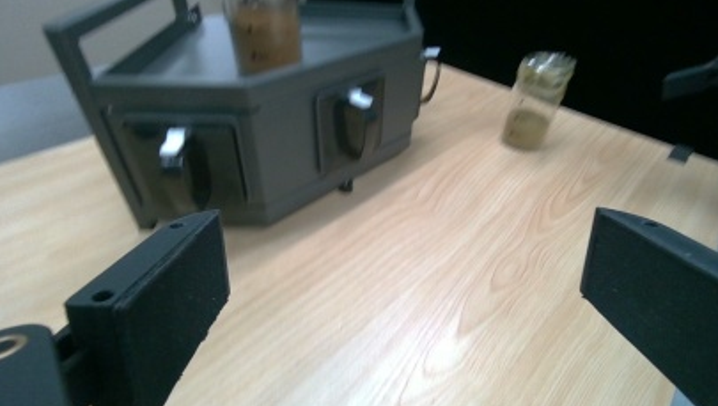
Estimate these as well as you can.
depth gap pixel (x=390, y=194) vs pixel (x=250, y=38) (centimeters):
13.5
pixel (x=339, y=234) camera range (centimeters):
41.5
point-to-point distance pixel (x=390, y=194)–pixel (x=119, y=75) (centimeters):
30.8
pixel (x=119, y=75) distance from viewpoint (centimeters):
34.5
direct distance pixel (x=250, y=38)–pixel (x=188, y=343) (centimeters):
32.7
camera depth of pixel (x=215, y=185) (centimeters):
37.3
